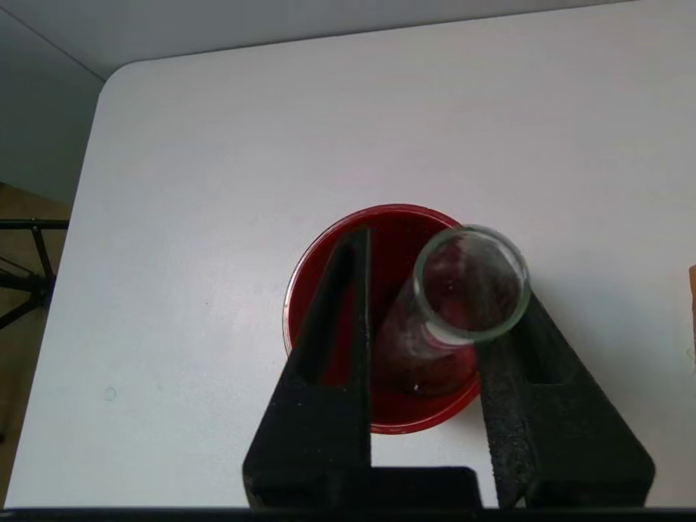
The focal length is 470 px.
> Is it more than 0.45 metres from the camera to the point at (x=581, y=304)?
no
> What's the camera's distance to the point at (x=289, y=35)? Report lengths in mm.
324 millimetres
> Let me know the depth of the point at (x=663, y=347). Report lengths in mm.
215 millimetres
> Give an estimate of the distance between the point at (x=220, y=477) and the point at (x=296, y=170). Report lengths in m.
0.189 metres
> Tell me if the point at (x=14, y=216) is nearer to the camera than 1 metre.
no
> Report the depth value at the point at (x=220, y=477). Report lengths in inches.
10.7 inches
